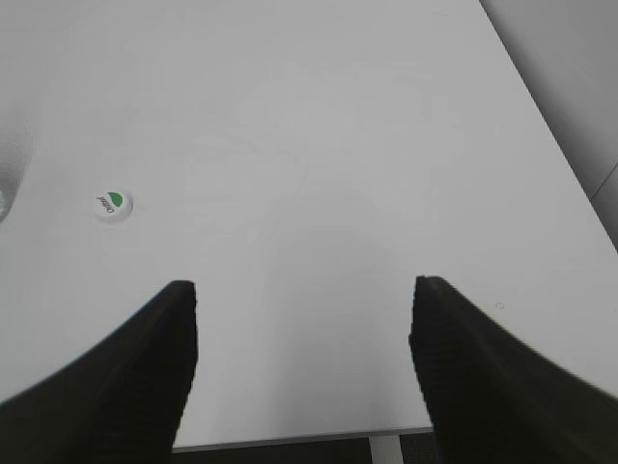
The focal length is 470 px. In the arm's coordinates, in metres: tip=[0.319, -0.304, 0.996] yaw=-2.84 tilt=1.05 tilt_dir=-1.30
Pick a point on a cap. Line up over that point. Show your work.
Cap: at (114, 204)
Where the gripper would land: (282, 459)
Error right in the image ≈ -0.147 m
Error up in the image ≈ 0.199 m
Image right, in the arm's axes = (cos(yaw), sin(yaw)) = (cos(-2.84), sin(-2.84)) = (-0.955, -0.297)
Image up, in the arm's axes = (-sin(yaw), cos(yaw)) = (0.297, -0.955)
Move = error right × image right + error up × image up = -0.147 × (-0.955, -0.297) + 0.199 × (0.297, -0.955) = (0.199, -0.146) m
New position = tip + move = (0.319, -0.304) + (0.199, -0.146) = (0.518, -0.450) m
Length of the move = √(0.199² + (-0.146)²) = 0.247 m
Lined up before moving (within 0.02 m)? 0.247 ≥ 0.02, so no
